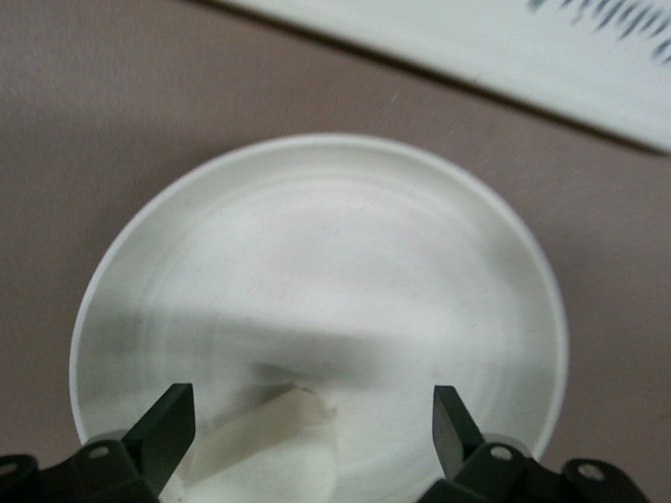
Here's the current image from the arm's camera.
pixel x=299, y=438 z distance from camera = 18.0 cm
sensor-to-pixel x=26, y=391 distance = 17.9 cm
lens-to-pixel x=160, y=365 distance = 17.6 cm
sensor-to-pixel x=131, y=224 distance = 15.3 cm
